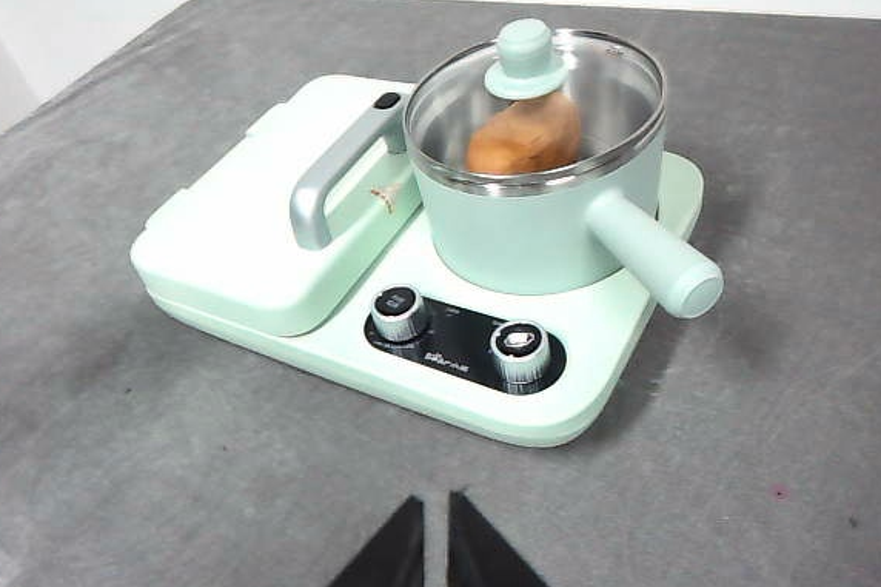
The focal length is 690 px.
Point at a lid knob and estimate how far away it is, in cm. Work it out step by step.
Location: (532, 70)
Endpoints: (525, 19), (525, 97)
Span in the image = 97 − 19 = 78 px
Real span ≈ 4.4 cm
Depth = focal length × real span ÷ span in the image = 690 × 4.4 ÷ 78 = 38.9 cm
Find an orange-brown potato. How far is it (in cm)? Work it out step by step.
Location: (535, 137)
Endpoints: (467, 151), (580, 124)
Span in the image = √((580 − 467)² + (151 − 124)²) = 116 px
Real span ≈ 6.9 cm
Depth = focal length × real span ÷ span in the image = 690 × 6.9 ÷ 116 = 41.0 cm
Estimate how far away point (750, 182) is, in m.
0.55
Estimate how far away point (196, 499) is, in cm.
45.7
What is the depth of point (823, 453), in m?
0.40
